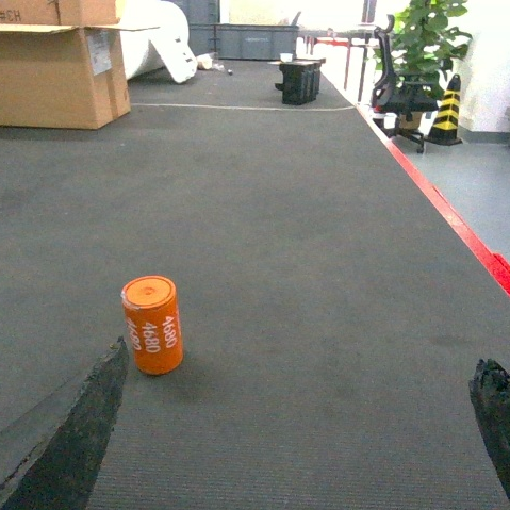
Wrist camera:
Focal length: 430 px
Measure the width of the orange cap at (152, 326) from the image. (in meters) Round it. 0.04 m
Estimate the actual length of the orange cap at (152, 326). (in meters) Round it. 0.09 m
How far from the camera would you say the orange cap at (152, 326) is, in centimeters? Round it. 36 cm
